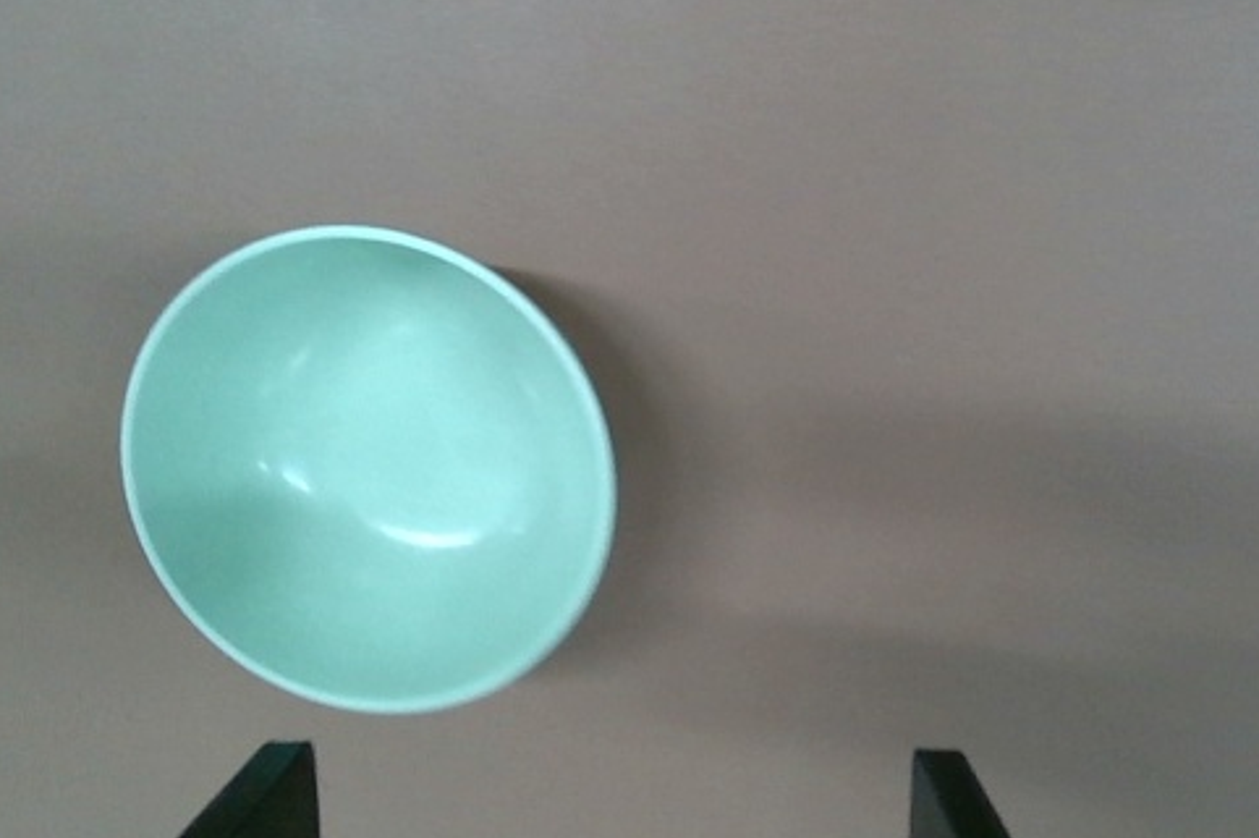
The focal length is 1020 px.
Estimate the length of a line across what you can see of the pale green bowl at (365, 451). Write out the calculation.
Physical size ≈ 13.5 cm
Edges: (124, 468), (613, 468)
Size in pixels = 613 - 124 = 489 px
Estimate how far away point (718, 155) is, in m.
0.297
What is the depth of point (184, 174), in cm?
31.1
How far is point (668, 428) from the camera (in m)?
0.316
